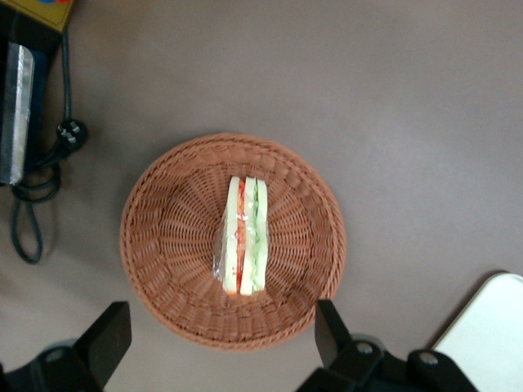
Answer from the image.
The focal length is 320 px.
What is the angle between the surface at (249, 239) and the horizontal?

~45°

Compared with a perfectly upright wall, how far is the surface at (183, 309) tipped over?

~36°

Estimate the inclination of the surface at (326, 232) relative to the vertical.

~26°

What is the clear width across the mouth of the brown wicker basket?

~27 cm

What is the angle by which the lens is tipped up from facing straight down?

~10°

